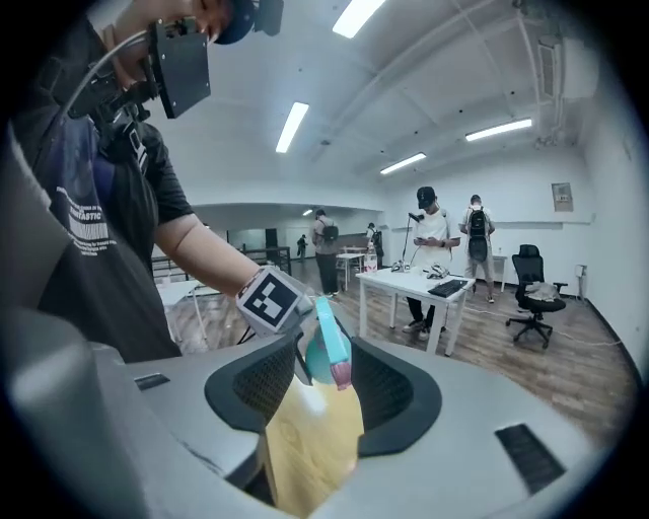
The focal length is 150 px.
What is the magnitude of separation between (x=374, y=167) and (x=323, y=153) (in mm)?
1901

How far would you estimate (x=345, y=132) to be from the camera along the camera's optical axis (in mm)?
3119

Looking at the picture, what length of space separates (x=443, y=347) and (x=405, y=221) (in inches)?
190.76

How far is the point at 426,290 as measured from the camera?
0.965 meters

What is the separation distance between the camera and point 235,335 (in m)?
1.935

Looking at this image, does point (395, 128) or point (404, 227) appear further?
point (404, 227)

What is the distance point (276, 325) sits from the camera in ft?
0.640

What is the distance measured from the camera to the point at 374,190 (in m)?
5.428

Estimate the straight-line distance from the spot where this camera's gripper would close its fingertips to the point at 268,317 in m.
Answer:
0.111

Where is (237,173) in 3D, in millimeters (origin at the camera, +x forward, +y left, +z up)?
(3536, 2295, 2354)

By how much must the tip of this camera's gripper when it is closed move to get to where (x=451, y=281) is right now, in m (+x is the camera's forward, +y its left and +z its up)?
(0.919, -1.065, -0.119)

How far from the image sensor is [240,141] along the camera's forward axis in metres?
3.278

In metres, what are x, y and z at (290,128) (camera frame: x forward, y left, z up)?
(2.022, 0.518, 2.164)

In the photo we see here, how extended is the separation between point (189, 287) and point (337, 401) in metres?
1.898

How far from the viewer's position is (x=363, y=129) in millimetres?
2953

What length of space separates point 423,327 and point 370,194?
504.2 centimetres

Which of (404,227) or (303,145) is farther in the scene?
(404,227)

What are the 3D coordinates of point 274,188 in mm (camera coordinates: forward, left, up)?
(4029, 1366, 2064)

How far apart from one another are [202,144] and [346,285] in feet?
17.710

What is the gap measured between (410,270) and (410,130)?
3.723 metres

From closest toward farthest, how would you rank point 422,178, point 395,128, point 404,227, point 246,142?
point 395,128
point 246,142
point 422,178
point 404,227

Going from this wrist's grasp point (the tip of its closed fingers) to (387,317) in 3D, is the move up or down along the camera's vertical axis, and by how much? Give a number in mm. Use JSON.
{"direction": "down", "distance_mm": 858}

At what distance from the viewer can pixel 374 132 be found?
3.019 m

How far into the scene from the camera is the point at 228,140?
310.0 cm

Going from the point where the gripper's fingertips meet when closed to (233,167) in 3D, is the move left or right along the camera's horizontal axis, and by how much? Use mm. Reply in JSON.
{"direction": "left", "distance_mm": 2394}

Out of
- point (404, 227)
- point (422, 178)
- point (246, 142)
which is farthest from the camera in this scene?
point (404, 227)
